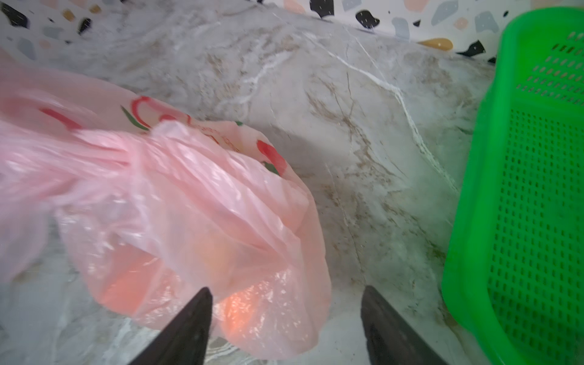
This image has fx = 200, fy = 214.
I need to line up with the bag seen at x=128, y=160. How far sideways?
left: 9.8 centimetres

How far forward is the basket seen at x=514, y=279, measured from the fingertips along where the gripper points?
8.6 centimetres

To line the tool tip up with the bag seen at x=128, y=160, do you move up or down in the image?
up

Can you see if the basket seen at x=514, y=279 is left of the fingertips? Reply YES or NO.
NO

Tell me how much farther the gripper must advance to line up with the bag seen at x=128, y=160.
5.4 centimetres

